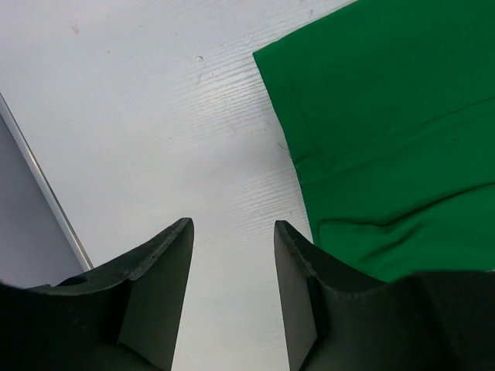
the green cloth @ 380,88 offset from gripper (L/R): 11 centimetres right
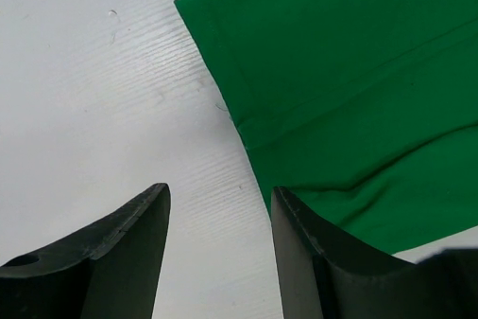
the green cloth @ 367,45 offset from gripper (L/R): 10 centimetres right
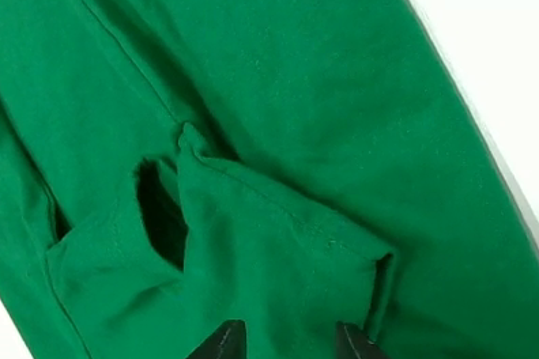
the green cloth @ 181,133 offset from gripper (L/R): 3 centimetres left
